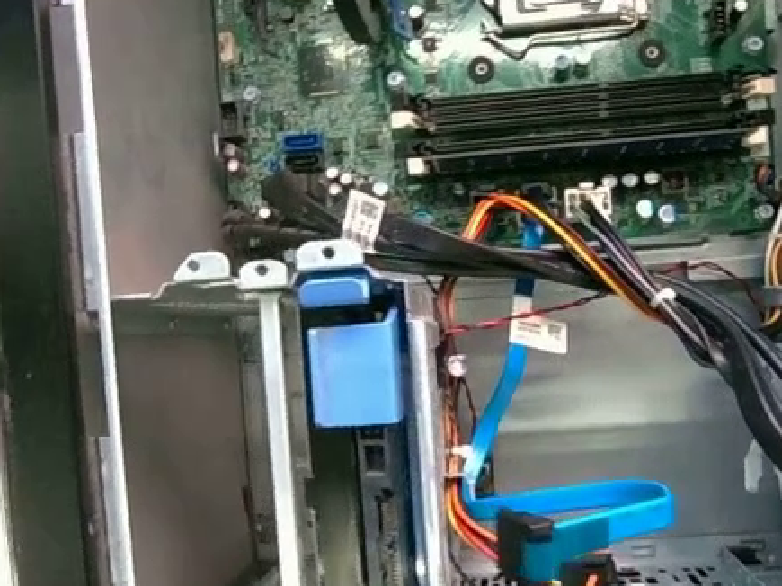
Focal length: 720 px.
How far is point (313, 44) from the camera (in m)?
0.32
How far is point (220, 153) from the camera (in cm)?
31.6
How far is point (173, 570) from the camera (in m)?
0.24
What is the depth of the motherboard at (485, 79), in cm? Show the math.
Real size: about 23.8 cm
Edges: (220, 79), (770, 79)
Apparent size = 770 - 220 = 550 px
Depth = focal length * real size / apparent size = 720 * 23.8 / 550 = 31.2 cm
